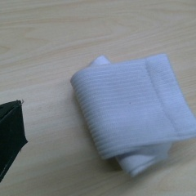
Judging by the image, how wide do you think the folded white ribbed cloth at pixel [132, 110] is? 7.6 centimeters
